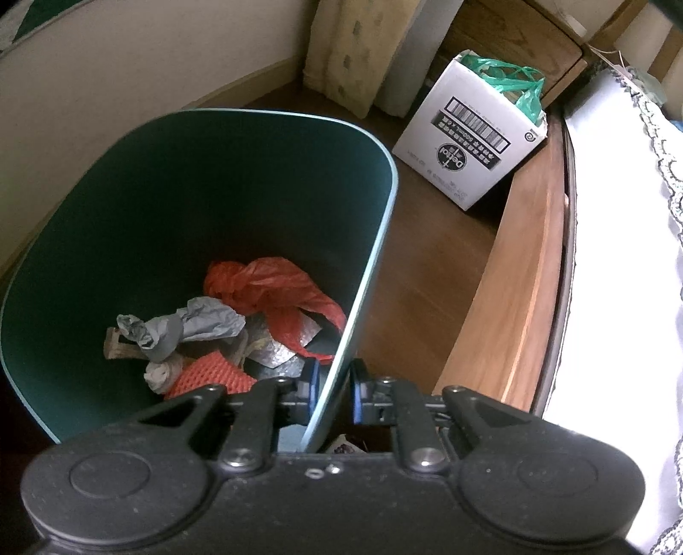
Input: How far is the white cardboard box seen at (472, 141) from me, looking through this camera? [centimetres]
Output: 50.7 centimetres
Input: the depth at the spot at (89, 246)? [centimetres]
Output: 15.8 centimetres
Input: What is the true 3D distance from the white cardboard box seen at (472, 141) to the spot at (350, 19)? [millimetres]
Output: 330 millimetres
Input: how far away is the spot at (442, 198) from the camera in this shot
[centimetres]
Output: 62.4 centimetres
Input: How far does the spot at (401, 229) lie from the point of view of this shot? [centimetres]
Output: 55.6 centimetres
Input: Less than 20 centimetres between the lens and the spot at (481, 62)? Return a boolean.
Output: false
